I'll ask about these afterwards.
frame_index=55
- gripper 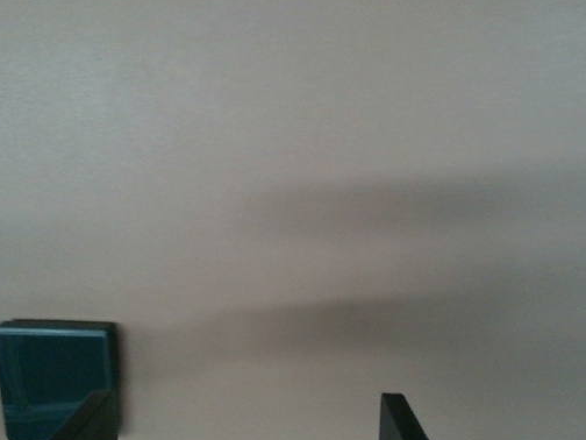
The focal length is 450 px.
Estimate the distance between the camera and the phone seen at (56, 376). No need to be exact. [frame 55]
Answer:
Looks like 277 millimetres.
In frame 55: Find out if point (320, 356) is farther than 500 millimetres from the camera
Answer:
No
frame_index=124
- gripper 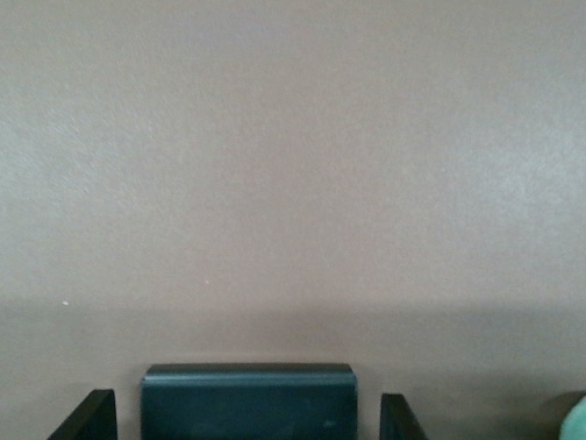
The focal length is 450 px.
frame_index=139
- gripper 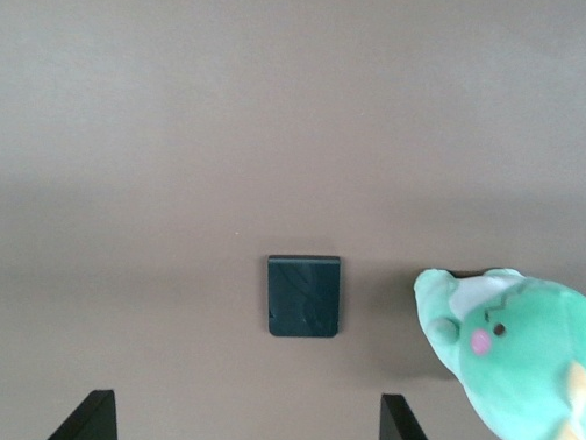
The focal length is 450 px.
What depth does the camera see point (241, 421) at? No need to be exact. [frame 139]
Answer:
Close to 496 millimetres.
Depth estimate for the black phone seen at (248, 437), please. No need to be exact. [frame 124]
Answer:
That's 146 millimetres.
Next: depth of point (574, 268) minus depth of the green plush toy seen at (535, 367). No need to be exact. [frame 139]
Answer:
162 millimetres farther.
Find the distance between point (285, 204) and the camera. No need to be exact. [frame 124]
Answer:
It's about 164 millimetres away.
